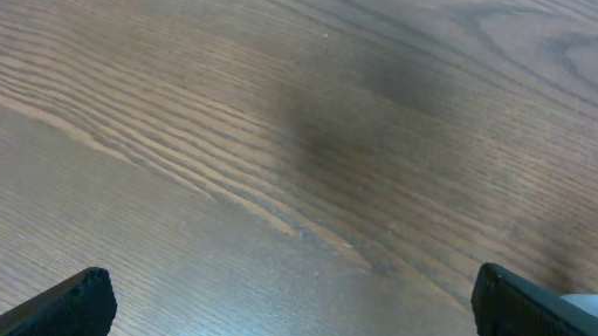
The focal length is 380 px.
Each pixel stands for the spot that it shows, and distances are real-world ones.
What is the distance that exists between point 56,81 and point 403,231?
342 mm

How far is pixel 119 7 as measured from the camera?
0.369m

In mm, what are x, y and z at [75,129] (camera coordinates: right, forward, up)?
(-202, 333, 35)

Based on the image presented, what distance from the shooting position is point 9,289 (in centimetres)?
29.7

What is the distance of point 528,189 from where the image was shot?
319 millimetres

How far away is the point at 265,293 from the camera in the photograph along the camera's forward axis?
297 millimetres

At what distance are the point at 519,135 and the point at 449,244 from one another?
11.5 centimetres

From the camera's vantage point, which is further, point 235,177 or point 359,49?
point 359,49

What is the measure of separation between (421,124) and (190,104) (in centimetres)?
20.7

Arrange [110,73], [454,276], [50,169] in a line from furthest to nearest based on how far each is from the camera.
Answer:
[110,73]
[50,169]
[454,276]

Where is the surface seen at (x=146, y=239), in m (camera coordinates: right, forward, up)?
(-0.124, 0.308, -0.058)

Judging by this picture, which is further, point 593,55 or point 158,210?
point 593,55

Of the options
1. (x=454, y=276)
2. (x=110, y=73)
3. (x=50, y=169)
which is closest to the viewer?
(x=454, y=276)

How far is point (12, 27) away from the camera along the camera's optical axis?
36.2 cm

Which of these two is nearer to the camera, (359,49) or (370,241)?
(370,241)

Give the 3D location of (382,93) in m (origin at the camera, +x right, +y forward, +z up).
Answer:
(0.074, 0.343, 0.068)

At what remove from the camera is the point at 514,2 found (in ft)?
1.206

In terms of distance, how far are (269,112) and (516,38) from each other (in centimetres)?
24.2

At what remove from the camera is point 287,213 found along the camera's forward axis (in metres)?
0.313

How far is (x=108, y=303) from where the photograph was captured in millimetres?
95

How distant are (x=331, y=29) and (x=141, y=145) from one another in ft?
0.679

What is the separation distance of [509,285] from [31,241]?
1.148ft

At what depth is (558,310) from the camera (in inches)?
2.82
